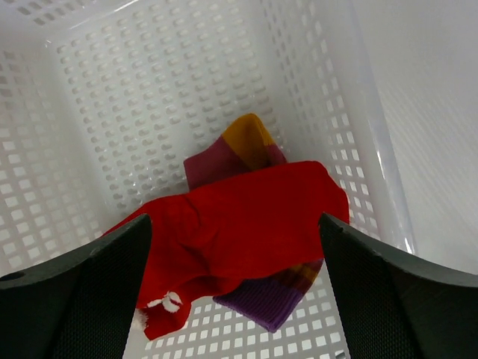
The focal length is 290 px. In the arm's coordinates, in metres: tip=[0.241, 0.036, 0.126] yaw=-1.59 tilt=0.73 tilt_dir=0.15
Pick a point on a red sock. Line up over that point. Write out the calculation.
Red sock: pixel (246, 221)
Where the gripper would land: (246, 198)
Error right in the image ≈ 0.001 m
Error up in the image ≈ -0.016 m
Image right, in the arm's axes = (cos(yaw), sin(yaw)) = (cos(-1.59), sin(-1.59)) = (-0.019, -1.000)
Image up, in the arm's axes = (-sin(yaw), cos(yaw)) = (1.000, -0.019)
Move = error right × image right + error up × image up = 0.001 × (-0.019, -1.000) + (-0.016) × (1.000, -0.019) = (-0.016, -0.001) m
Target = tip + move = (0.241, 0.036) + (-0.016, -0.001) = (0.225, 0.035) m
Length of the move = √((-0.016)² + (-0.001)²) = 0.016 m
Lined up to begin with (within 0.02 m)? 0.016 < 0.02, so yes
